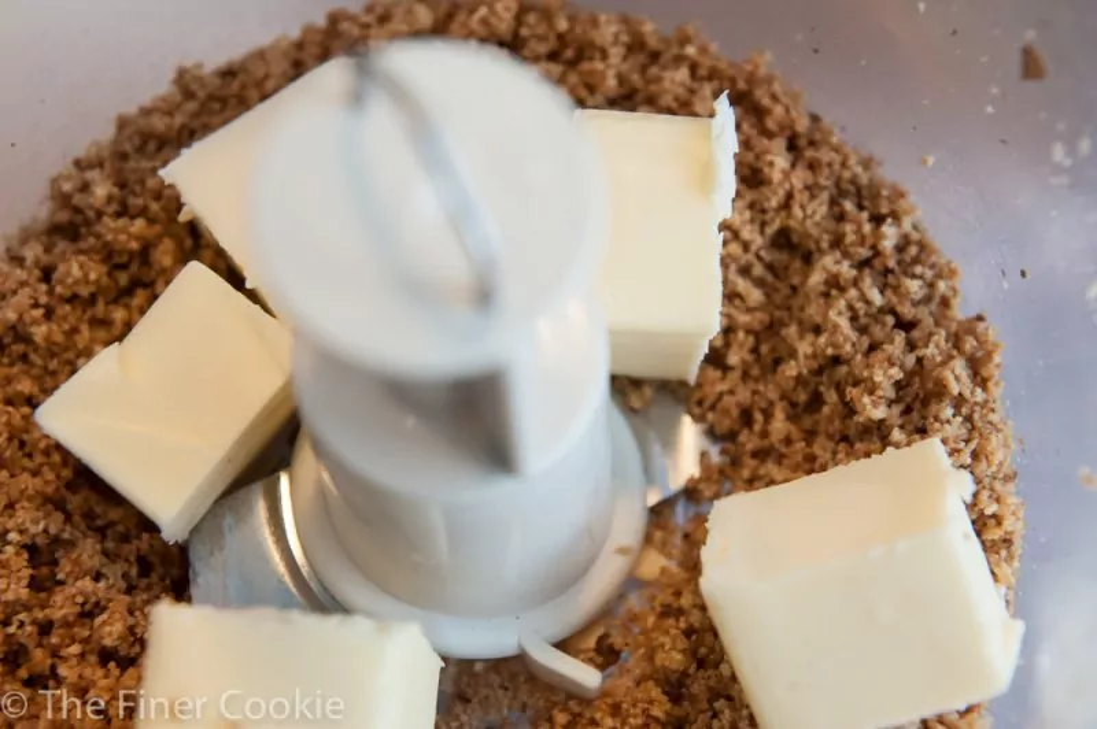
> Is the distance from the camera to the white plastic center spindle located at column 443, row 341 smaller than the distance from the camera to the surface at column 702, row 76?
Yes.
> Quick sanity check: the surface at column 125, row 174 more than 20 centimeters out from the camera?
Yes.
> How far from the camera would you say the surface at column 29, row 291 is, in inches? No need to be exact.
Its depth is about 14 inches.
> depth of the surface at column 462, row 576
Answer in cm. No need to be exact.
31 centimeters from the camera.
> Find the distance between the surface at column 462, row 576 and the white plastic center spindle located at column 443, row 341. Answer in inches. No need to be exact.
About 3 inches.
